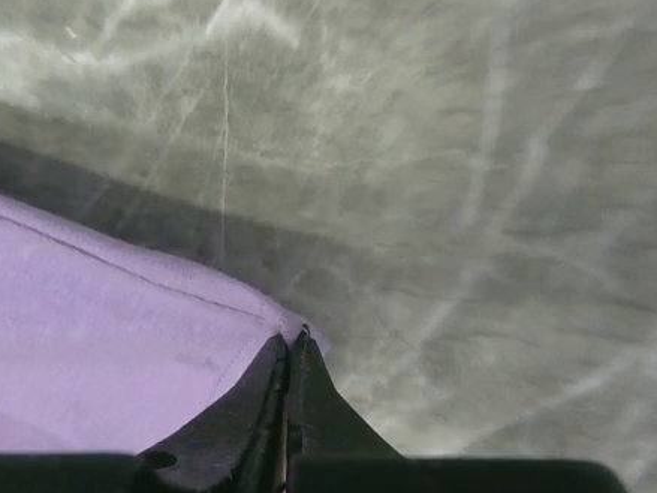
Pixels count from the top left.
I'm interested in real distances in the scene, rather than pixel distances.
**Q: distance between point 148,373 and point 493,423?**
0.125 m

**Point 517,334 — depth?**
0.199 m

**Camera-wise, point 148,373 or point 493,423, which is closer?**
Point 148,373

